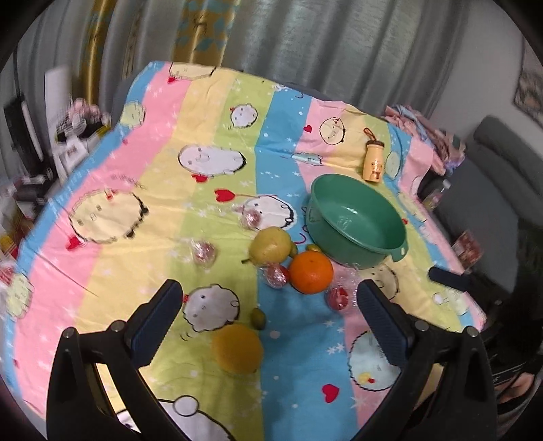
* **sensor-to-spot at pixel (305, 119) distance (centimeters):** 57
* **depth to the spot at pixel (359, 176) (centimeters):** 64
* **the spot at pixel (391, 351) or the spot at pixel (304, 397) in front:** spot at pixel (391, 351)
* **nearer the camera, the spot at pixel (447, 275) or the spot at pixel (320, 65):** spot at pixel (447, 275)
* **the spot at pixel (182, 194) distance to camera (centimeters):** 36
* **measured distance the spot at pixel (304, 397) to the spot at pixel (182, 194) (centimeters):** 38
